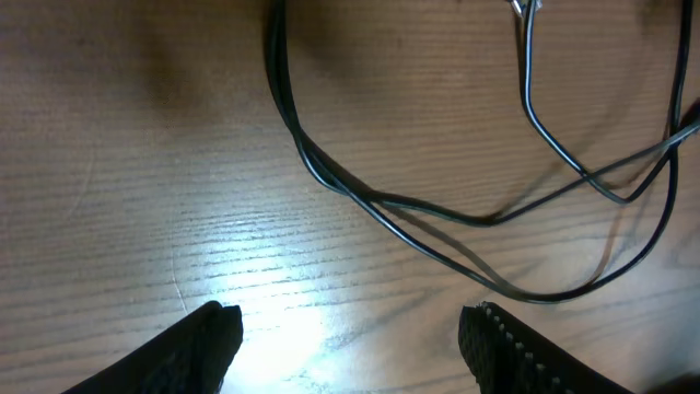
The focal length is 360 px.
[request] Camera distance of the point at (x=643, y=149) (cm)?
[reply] ~25.6 centimetres.
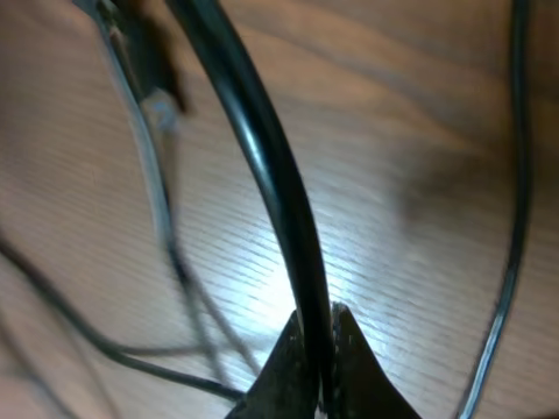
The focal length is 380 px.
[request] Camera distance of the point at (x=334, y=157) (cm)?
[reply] ~13.9 centimetres.
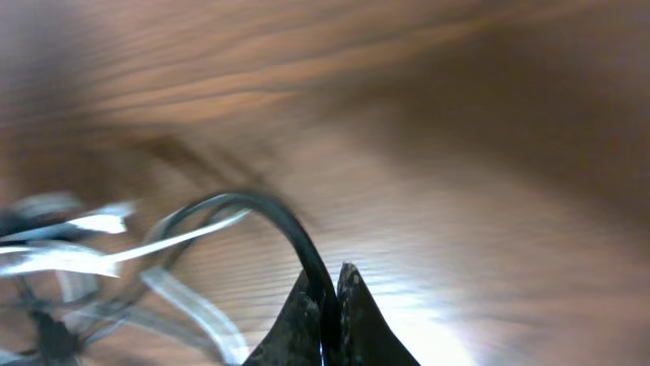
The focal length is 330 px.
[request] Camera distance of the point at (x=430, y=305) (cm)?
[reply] ~20.7 centimetres.
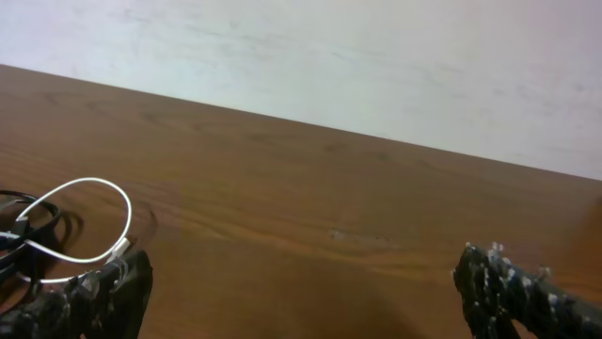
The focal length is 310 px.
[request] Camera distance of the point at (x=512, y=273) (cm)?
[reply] ~7.1 centimetres.
